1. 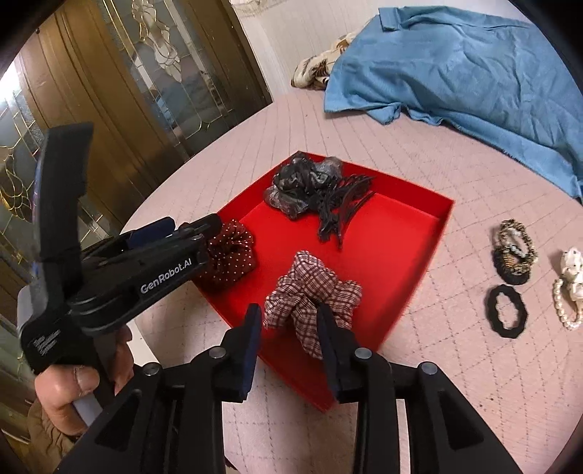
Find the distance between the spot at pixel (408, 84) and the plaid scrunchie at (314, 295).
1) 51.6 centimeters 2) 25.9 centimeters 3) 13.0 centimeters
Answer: 1
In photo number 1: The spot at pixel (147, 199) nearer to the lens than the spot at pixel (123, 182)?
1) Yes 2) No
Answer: 1
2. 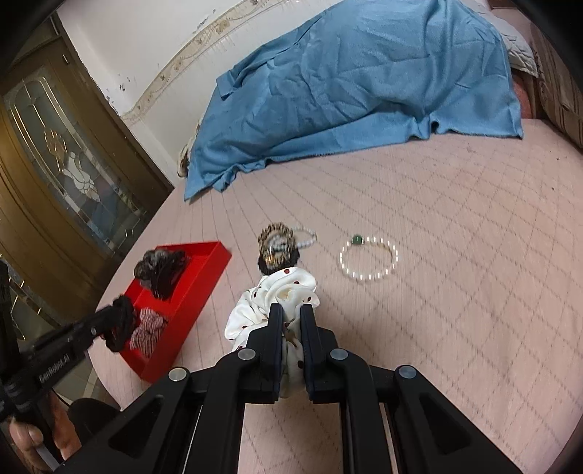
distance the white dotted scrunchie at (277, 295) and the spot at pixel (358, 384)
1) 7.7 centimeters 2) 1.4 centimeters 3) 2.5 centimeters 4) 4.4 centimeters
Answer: 1
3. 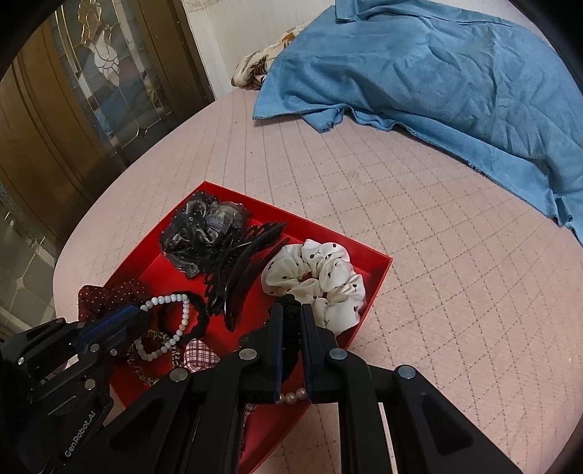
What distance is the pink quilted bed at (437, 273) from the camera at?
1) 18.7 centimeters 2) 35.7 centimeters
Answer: 1
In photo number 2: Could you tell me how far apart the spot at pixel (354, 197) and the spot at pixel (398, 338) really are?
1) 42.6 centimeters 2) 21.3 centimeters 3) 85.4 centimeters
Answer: 2
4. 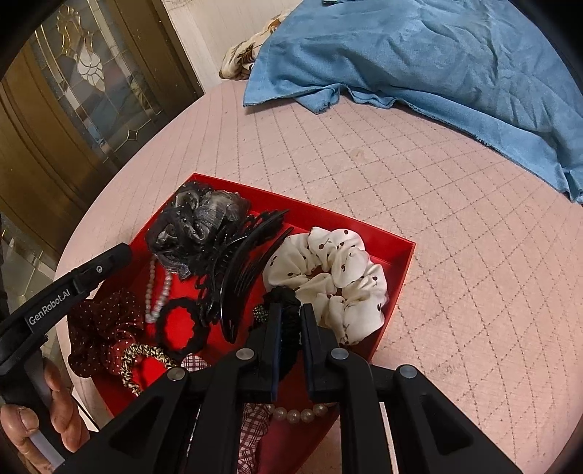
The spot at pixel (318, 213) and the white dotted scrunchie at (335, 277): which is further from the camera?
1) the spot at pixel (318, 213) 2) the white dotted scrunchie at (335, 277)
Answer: 1
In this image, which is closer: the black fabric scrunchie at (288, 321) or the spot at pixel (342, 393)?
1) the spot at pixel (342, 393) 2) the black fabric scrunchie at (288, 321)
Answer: 1
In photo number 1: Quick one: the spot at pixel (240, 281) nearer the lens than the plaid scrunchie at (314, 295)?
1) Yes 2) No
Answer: 2
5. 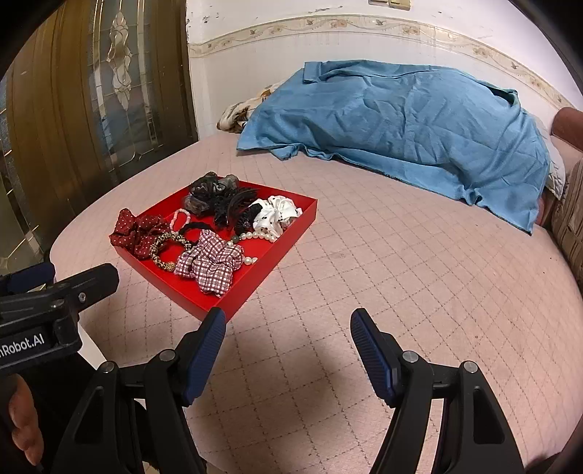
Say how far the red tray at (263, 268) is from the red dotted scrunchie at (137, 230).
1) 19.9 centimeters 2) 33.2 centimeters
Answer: 1
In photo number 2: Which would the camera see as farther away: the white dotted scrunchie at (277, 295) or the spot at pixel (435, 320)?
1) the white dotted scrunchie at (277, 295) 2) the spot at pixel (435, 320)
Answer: 2
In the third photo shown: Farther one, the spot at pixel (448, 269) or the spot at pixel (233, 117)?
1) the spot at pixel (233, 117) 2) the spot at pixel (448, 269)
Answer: 1
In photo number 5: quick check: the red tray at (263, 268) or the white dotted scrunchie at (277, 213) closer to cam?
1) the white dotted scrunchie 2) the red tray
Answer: 2
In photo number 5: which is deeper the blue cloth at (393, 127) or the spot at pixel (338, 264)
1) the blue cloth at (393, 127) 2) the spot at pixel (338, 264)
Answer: 1
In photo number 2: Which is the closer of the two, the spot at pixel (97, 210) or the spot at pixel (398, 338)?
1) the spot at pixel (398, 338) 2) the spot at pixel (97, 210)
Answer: 1
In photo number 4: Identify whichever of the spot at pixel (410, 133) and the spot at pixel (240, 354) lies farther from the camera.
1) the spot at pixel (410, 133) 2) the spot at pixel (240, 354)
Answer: 1
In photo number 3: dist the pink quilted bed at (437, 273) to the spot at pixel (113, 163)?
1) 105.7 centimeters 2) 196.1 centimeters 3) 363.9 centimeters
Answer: 1
